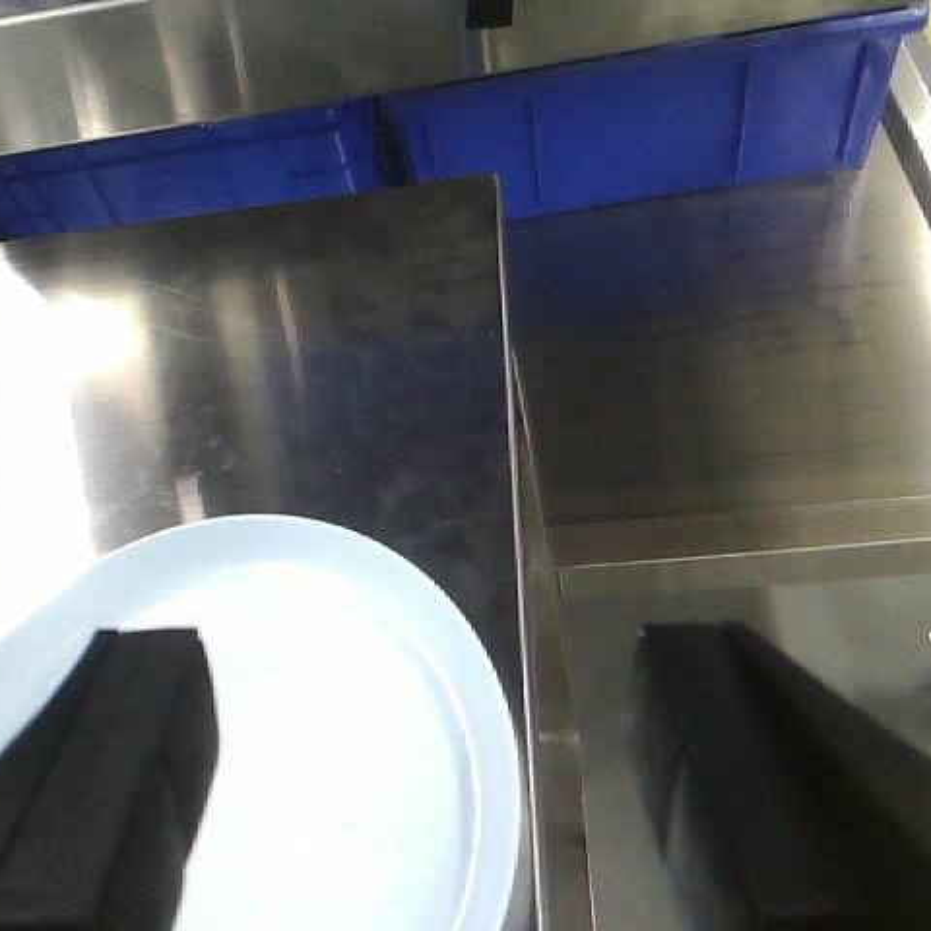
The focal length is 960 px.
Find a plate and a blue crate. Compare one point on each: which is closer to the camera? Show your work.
Plate: at (361, 813), depth ≈ 27.7 cm
Blue crate: at (780, 101), depth ≈ 91.6 cm
Compare the depths: 27.7 < 91.6
Answer: plate
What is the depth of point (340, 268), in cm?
42.1
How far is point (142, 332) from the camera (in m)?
0.42
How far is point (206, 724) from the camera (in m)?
0.11
